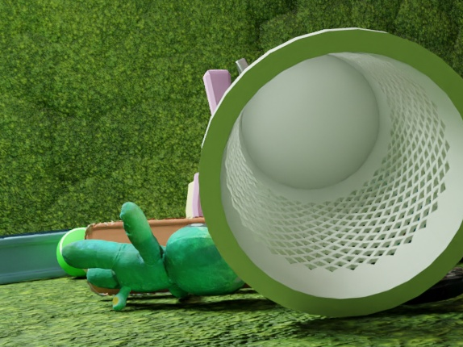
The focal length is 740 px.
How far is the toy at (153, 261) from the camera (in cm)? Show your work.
Opposite edges: (61, 255), (221, 256)
Real span: about 13.5 cm
Apparent span = sqrt((221 - 61)^2 + (256 - 255)^2) = 160 px
Distance from the camera = focal length * real span / apparent span = 740 * 13.5 / 160 = 62.4 cm
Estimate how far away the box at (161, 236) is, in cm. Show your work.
Opposite edges: (77, 233), (204, 224)
Real span: about 12.0 cm
Apparent span = sqrt((204 - 77)^2 + (233 - 224)^2) = 127 px
Distance from the camera = focal length * real span / apparent span = 740 * 12.0 / 127 = 69.9 cm
